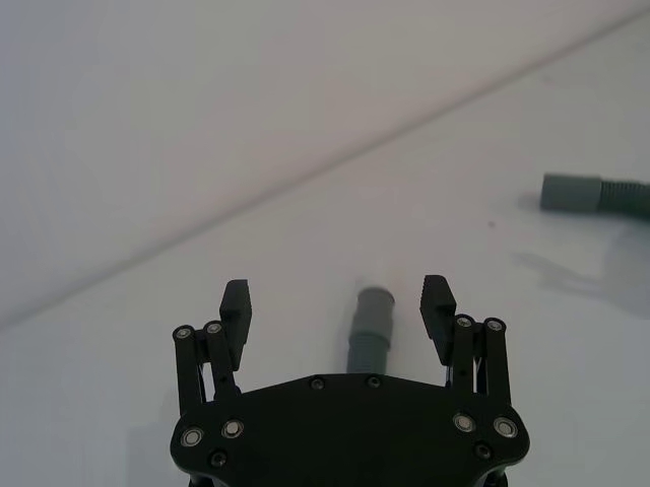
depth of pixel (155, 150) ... 32 cm
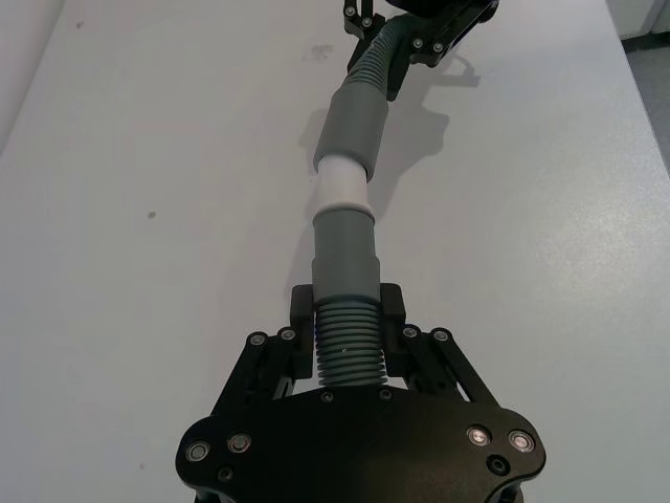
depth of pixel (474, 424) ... 10 cm
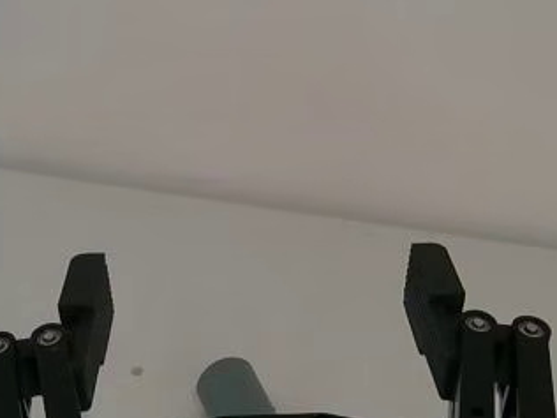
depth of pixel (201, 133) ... 46 cm
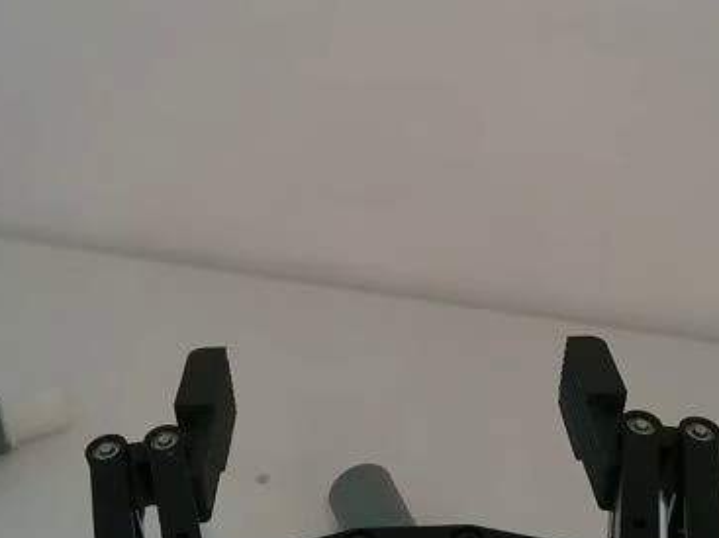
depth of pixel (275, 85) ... 43 cm
